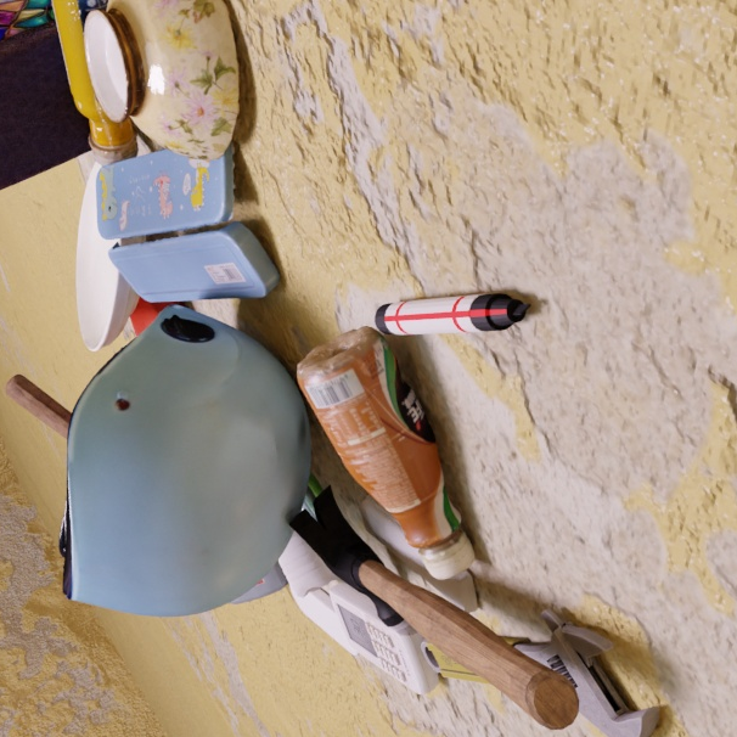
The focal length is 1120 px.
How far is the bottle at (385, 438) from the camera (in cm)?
69.4
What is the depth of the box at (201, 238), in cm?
86.9
